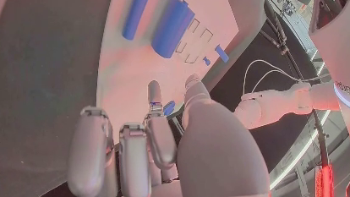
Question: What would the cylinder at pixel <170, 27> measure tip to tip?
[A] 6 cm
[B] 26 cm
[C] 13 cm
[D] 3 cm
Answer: [A]

